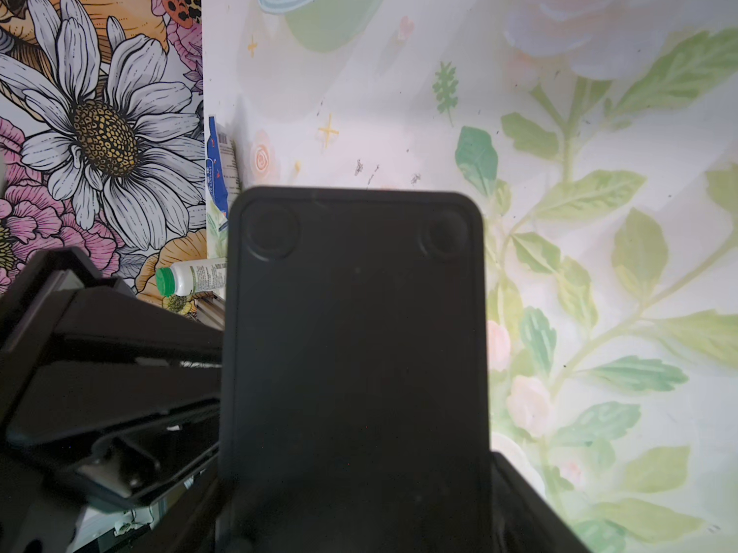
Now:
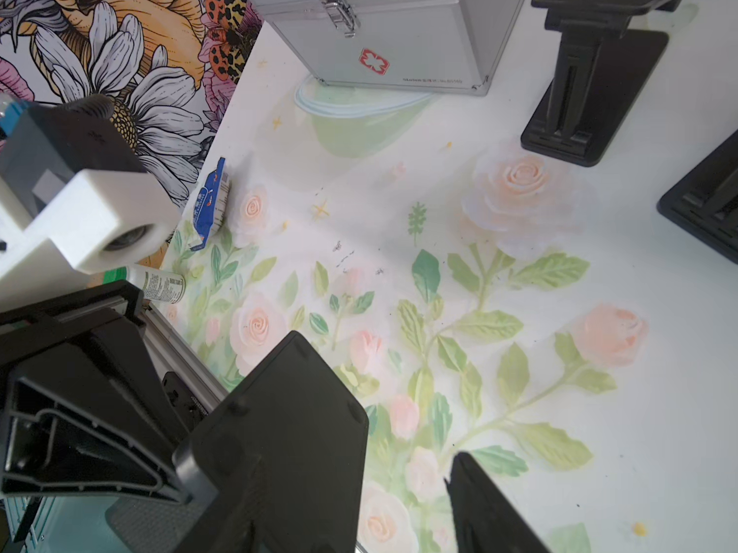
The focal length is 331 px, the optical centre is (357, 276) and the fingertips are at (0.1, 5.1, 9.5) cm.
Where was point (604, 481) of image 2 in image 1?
out of view
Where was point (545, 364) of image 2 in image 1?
[695, 226]
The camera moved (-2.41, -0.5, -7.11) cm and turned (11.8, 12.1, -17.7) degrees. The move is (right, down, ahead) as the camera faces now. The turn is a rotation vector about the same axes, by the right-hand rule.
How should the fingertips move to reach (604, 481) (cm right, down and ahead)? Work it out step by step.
In image 1: out of view, so can't triangulate
Estimated depth: about 25.0 cm
Right of the camera: about 18.7 cm
Down from the camera: about 14.5 cm
From the fingertips = (right, down, depth) - fingertips = (18.7, 14.5, 25.0) - (0.1, 5.1, 9.5) = (18.6, 9.4, 15.5) cm
Between the fingers? no
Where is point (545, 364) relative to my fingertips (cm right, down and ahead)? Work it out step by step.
In image 1: (695, 226)
Lens distortion: small
Corrected for the turn = (695, 226) rotated by (-11.8, -12.1, 17.7) degrees = (571, 376)
Shift in x = 571 - 545 = 26 px
Pixels from centre = 571 - 357 = 214 px
Depth = (focal length * move right - pixels from centre * move ahead) / shift = (331 * (-2.41) - 214 * (-7.11)) / 26 = (-797.71 - (-1521.54)) / 26 = 723.83 / 26 = 27.8 cm
Right of the camera: about 15.8 cm
Down from the camera: about 6.9 cm
From the fingertips = (right, down, depth) - fingertips = (15.8, 6.9, 27.8) - (0.1, 5.1, 9.5) = (15.7, 1.8, 18.3) cm
Between the fingers? no
